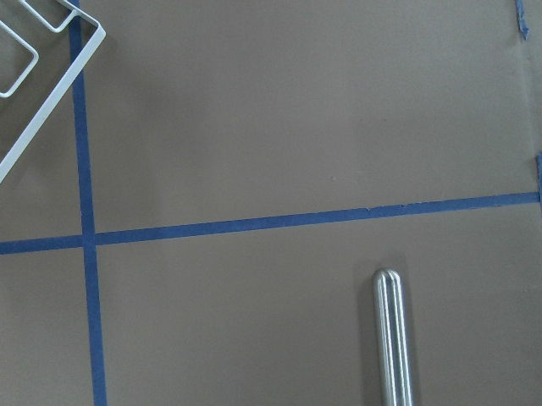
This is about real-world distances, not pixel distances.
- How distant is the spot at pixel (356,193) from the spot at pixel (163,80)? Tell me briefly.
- Approximately 191 millimetres.
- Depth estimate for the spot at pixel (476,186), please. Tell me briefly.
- About 352 millimetres from the camera.
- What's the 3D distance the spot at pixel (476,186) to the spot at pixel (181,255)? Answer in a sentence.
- It comes to 265 millimetres.
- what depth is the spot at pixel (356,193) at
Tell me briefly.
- Looks like 342 millimetres.
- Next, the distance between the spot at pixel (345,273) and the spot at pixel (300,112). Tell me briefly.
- approx 145 millimetres
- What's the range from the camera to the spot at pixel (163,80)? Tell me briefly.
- Approximately 333 millimetres.
